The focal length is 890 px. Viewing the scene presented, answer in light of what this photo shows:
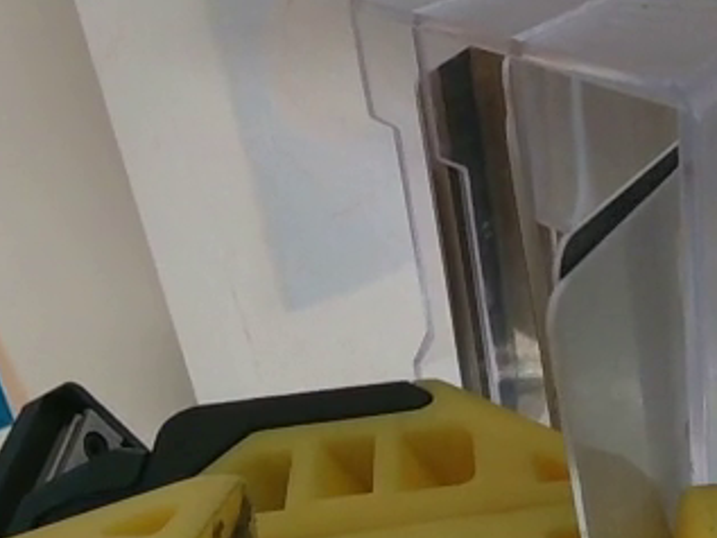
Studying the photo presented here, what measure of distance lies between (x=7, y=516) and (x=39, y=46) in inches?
25.50

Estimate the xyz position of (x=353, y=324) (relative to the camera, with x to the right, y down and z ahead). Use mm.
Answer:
(-1, 21, 352)

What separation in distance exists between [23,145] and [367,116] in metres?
0.53

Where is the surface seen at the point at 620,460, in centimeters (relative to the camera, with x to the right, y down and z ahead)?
(2.4, 1.8, 8.2)

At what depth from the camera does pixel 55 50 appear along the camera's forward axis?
28.58 inches

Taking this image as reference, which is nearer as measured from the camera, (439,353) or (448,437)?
(448,437)

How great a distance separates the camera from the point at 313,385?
43.3 centimetres

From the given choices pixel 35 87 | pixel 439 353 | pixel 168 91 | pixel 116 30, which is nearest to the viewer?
pixel 439 353

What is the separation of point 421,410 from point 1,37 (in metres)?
0.68

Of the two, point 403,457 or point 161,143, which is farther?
point 161,143

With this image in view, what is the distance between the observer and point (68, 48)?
2.397 feet

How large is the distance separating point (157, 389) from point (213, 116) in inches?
18.13

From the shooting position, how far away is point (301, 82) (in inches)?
12.28

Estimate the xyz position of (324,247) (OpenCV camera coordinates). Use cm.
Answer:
(-1.2, -0.9, 34.9)

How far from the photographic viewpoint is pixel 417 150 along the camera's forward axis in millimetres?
253

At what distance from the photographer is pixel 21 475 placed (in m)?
0.15

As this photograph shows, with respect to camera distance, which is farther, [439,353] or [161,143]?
[161,143]

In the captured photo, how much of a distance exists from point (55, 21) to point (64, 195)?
141 millimetres

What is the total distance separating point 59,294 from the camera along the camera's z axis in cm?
77.3

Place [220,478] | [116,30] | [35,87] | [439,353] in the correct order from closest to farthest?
[220,478], [439,353], [116,30], [35,87]

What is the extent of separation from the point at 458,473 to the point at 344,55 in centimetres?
18.3

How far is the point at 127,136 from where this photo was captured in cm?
62.9

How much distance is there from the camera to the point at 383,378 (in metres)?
0.34
